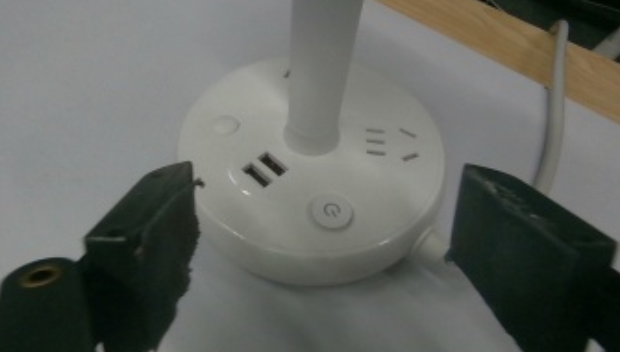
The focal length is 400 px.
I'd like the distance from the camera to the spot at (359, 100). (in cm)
19.2 cm

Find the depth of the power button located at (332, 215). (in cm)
15.2 cm

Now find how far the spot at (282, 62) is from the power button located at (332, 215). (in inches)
3.7 in

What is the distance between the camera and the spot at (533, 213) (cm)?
7.9 cm

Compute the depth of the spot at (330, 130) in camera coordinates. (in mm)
162 mm

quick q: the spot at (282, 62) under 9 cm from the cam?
No

